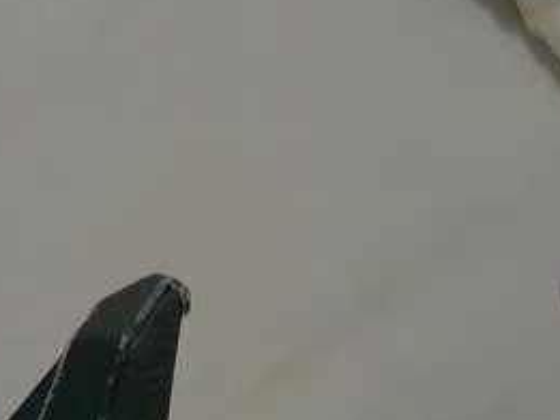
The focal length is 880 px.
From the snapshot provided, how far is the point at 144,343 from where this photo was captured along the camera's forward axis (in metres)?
0.10

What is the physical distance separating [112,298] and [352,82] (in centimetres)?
29.4

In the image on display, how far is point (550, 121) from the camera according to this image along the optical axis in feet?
1.10

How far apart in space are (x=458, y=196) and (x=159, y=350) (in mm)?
242

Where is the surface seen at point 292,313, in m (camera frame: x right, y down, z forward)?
(0.005, 0.038, 0.326)

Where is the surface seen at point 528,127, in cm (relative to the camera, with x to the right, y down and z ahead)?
(9.7, -3.2, 33.8)

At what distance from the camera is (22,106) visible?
458 mm

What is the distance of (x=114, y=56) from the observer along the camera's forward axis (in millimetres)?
456

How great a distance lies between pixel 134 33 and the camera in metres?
0.46

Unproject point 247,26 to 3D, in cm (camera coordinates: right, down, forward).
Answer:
(-1.6, -9.0, 43.2)

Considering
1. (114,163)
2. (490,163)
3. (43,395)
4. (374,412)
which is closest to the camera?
(43,395)

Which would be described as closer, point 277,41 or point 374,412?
point 374,412

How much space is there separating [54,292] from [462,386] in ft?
0.58

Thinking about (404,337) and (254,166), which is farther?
(254,166)

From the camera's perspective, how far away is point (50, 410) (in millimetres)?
82

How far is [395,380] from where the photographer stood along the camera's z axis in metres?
0.30

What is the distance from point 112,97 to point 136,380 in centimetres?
36.1

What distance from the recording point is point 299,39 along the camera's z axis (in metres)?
0.41

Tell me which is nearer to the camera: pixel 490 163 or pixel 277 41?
pixel 490 163

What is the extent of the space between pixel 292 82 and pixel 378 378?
15.3 cm

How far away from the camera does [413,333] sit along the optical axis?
30.6cm

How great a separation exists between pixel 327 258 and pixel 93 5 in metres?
0.24

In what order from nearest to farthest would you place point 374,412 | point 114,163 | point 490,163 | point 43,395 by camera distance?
point 43,395 < point 374,412 < point 490,163 < point 114,163
